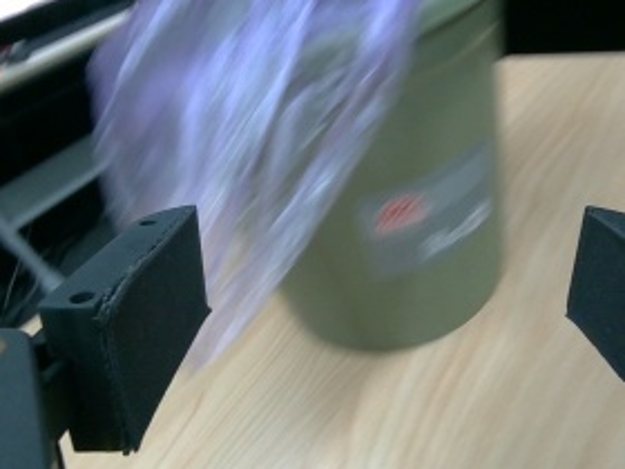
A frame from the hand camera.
What's the spatial distance between point 362,164 and point 10,25 (inches)?
76

How much deeper does point 583,461 sit in the image than point 119,369 (inches)?
6

Find the depth of the green bucket seen at 409,217. Report lengths in inches.
9

